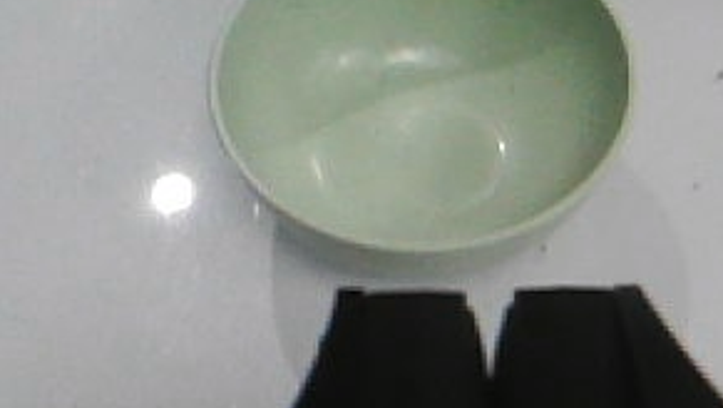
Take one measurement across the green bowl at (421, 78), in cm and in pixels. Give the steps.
Physical size ≈ 13.5 cm
Opposite edges: (212, 88), (629, 88)
Apparent size = 629 - 212 = 417 px
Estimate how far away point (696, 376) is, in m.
0.099
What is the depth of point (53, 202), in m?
0.417
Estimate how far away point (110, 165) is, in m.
0.428
